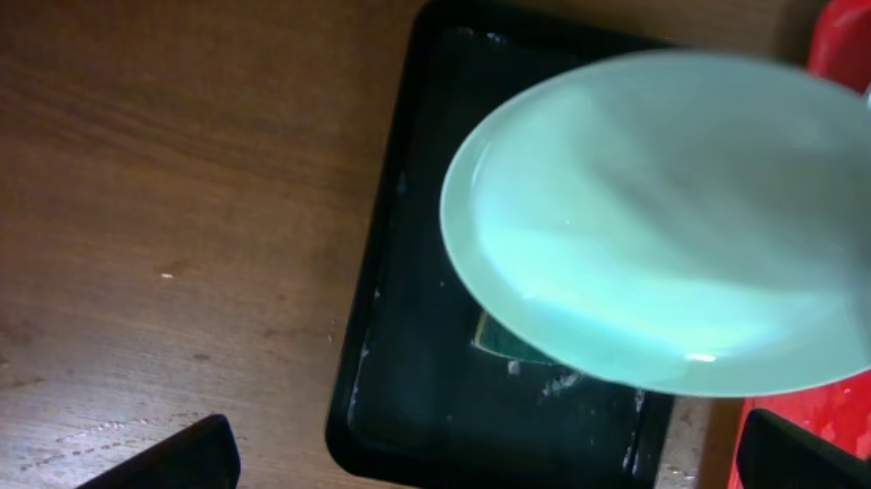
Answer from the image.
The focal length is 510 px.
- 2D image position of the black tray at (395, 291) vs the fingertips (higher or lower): Higher
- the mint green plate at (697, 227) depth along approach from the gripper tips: 11.6 cm
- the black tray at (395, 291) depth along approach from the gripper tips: 20.4 cm
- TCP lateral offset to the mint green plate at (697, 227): Right 8.2 cm
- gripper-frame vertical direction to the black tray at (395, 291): Down
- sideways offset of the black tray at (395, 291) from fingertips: Left 5.9 cm
